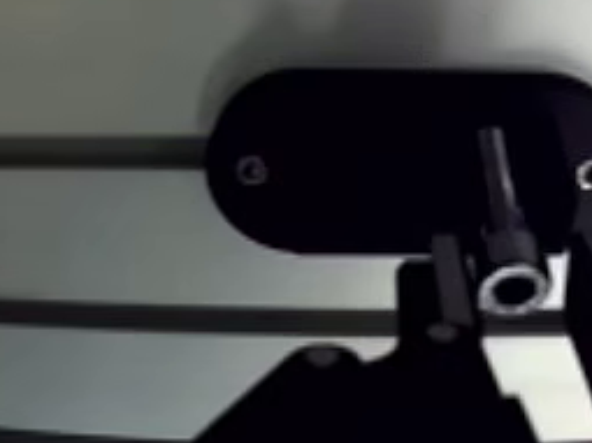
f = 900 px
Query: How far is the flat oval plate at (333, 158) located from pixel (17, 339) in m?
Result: Around 0.115 m.
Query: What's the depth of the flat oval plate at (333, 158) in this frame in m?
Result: Around 0.203 m.
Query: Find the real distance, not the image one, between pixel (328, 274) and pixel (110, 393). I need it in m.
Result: Around 0.078 m.
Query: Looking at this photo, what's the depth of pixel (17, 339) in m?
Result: Around 0.254 m.
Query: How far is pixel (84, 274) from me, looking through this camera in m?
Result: Around 0.241 m.
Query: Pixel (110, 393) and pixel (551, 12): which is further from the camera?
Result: Pixel (110, 393).
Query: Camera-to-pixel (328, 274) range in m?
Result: Around 0.237 m.
